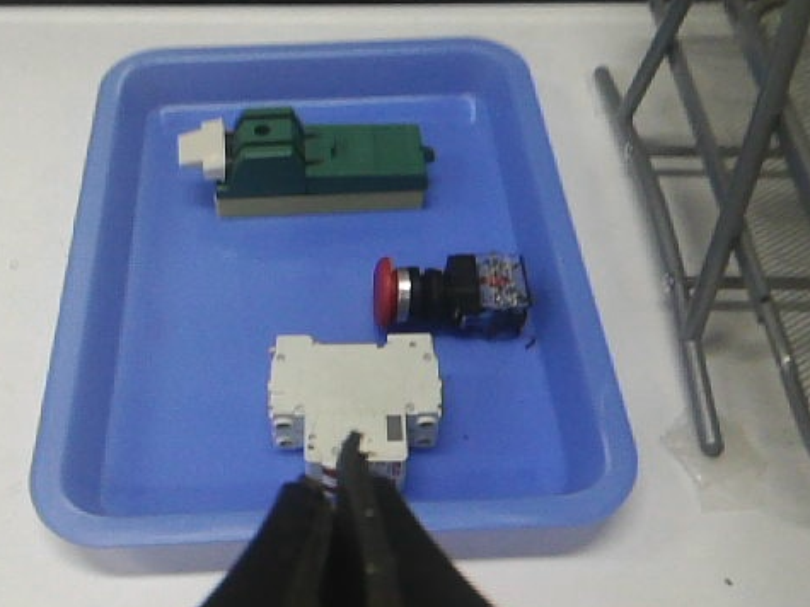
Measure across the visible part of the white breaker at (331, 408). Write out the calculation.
Real span: about 7.7 cm
Opposite edges: (268, 408), (442, 408)
Span in the image = 442 - 268 = 174 px
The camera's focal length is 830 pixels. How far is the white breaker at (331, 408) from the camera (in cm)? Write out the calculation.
Distance from the camera = focal length * real span / span in the image = 830 * 7.7 / 174 = 36.7 cm
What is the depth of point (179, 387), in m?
0.417
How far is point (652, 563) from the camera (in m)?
0.366
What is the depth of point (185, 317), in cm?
44.1
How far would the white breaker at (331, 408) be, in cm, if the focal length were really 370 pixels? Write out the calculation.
Distance from the camera = focal length * real span / span in the image = 370 * 7.7 / 174 = 16.4 cm
